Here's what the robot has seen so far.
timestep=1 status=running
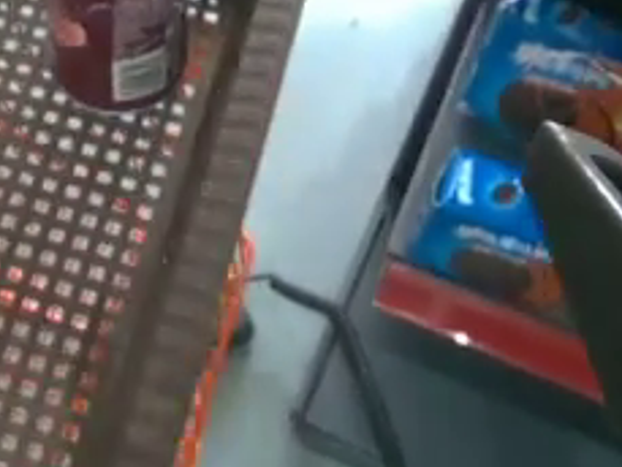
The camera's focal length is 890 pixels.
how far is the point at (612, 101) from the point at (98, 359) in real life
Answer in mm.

458 mm

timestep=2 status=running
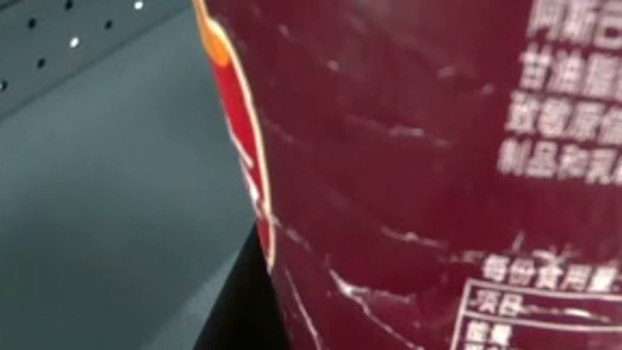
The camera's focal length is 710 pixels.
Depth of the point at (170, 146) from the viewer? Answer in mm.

375 mm

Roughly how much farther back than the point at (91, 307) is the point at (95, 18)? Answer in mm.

108 mm

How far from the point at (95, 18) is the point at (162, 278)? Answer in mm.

170 mm

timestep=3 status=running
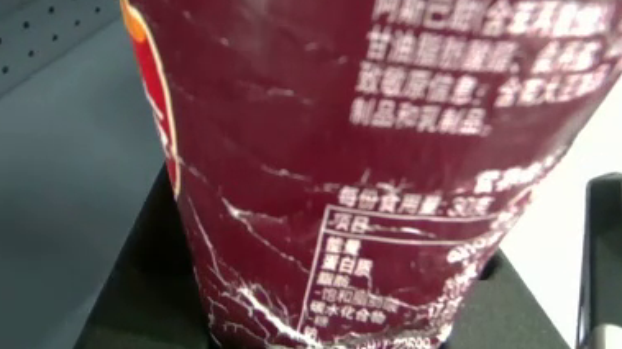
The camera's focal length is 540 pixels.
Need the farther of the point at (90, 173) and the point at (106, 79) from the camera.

The point at (106, 79)

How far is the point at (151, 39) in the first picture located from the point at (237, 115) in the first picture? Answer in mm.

55 mm

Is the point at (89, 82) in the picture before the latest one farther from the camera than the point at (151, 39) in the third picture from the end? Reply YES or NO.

YES

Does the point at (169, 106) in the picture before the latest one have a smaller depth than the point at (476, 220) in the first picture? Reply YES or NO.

YES

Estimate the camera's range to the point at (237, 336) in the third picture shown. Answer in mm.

71 mm

